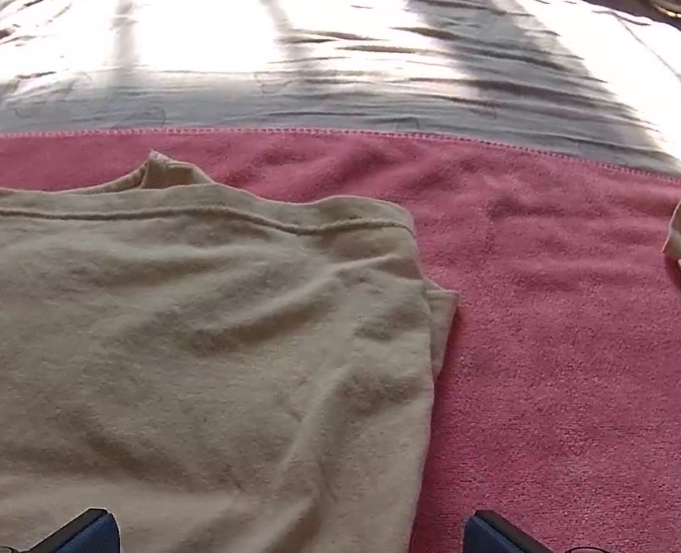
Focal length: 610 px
The distance between the lens and the point at <240, 122> is 13.7 inches.
Seen from the camera, the point at <363, 8> lies further off than the point at <25, 210> by about 8.3 inches.
In this image, the depth of the point at <263, 288> is roughly 9.4 inches.
Relative to the point at <58, 299>, the point at <83, 169> is further back by 3.0 inches.
The distance between the lens and the point at <449, 506> is 7.9 inches.
The point at <240, 122> and the point at <263, 288> sit about 5.8 inches from each other.
The vector from the point at <83, 169> to the point at <58, 299> has a length of 4.1 inches.
